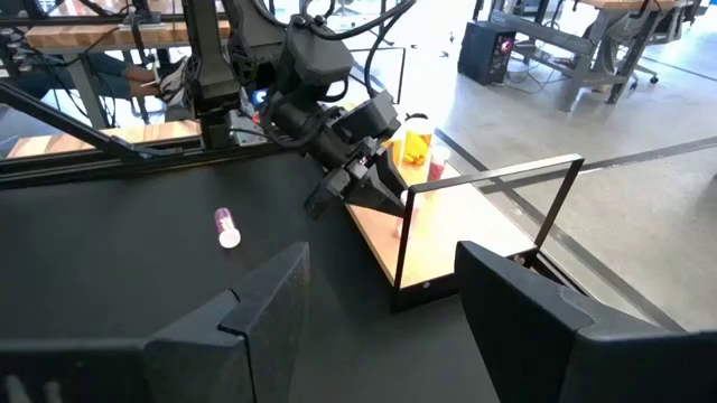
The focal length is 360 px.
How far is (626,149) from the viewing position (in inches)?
100.10

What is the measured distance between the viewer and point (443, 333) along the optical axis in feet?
1.323

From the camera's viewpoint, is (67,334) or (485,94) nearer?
(67,334)

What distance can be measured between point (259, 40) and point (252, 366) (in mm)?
416

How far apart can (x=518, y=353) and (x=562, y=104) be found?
365.1 cm

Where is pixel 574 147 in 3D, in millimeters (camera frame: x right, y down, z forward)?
(1538, -365, 2557)

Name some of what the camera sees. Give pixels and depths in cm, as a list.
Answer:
- orange bottle (418, 140): 56.8 cm

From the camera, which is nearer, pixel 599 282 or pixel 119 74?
pixel 599 282

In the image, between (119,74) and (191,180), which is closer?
(191,180)

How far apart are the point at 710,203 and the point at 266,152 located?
257.9 cm

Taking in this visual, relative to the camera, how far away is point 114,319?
0.396 meters

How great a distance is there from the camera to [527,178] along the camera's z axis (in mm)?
2211

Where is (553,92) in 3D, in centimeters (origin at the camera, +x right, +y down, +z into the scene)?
(183.3, -98.7, 335.7)

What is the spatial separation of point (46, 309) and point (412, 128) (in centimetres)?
51.4

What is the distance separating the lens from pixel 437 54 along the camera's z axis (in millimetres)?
4124

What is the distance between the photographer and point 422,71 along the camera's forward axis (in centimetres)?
371.6

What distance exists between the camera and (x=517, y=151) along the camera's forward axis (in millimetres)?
2475

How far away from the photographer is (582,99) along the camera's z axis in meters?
3.251
